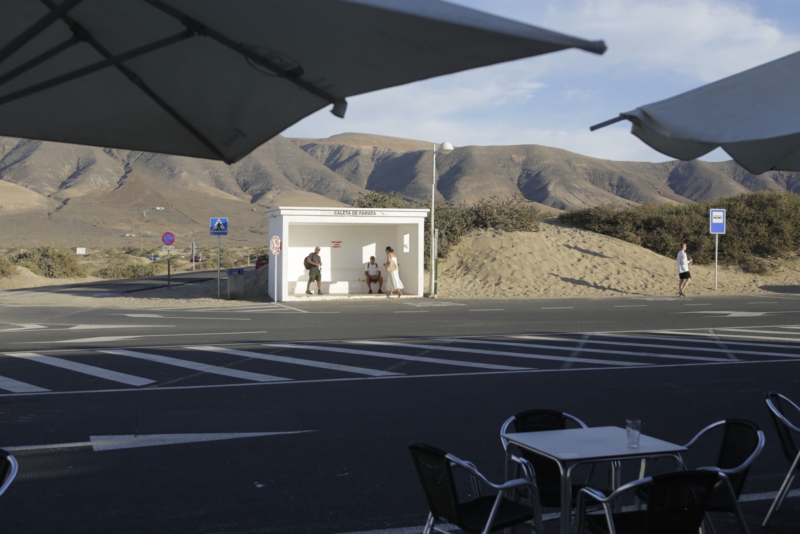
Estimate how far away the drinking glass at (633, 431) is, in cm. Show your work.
Opposite edges: (633, 418), (632, 447)
Physical span ≈ 16.3 cm
Span in the image = √((633 - 632)² + (447 - 418)²) = 29 px
Focal length ≈ 700 px
Depth = focal length · physical span / span in the image = 700 · 16.3 / 29 = 393.4 cm
